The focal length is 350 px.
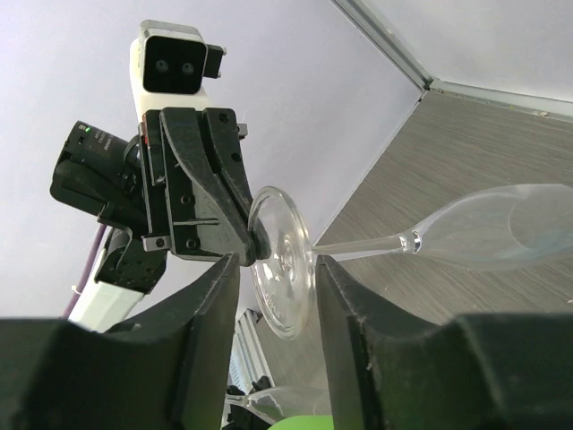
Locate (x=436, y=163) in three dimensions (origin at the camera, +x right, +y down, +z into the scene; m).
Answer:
(0.296, -0.106, 0.670)

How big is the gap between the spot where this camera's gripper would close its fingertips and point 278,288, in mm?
20

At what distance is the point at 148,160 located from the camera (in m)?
0.241

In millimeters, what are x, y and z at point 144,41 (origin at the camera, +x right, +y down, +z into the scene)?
(-88, -113, 223)

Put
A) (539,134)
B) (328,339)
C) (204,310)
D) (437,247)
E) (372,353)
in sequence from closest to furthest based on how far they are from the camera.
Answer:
(372,353) < (204,310) < (328,339) < (437,247) < (539,134)

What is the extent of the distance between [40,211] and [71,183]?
19.61 inches

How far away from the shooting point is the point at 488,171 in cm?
57.6

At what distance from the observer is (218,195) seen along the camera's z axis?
0.204 meters

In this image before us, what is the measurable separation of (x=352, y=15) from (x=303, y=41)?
107mm

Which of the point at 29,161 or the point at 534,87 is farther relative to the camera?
the point at 29,161

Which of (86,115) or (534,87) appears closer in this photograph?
(534,87)

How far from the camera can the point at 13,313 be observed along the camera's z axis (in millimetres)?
765

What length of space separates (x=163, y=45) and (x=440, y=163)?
22.61 inches

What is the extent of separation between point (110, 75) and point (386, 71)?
0.564 m

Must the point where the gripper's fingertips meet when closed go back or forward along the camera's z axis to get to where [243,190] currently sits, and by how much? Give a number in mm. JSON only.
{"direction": "forward", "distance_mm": 63}

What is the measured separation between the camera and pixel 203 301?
93 mm

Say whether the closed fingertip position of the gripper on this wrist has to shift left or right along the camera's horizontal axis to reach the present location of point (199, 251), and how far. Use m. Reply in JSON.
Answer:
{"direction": "left", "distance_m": 0.052}

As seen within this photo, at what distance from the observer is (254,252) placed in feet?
0.601

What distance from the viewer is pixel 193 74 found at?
252 millimetres

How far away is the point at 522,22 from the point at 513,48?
0.210 feet

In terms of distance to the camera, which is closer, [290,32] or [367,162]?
[290,32]

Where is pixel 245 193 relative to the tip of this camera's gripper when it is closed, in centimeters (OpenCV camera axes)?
(-1.9, -3.3, 6.0)

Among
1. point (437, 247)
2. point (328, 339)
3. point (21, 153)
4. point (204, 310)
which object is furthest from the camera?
point (21, 153)

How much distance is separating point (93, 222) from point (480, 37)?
2.541 ft

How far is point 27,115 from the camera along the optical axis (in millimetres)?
608

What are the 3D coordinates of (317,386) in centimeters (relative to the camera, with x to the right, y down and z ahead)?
(6.9, 32.2, 67.3)

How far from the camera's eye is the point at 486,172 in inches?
22.76
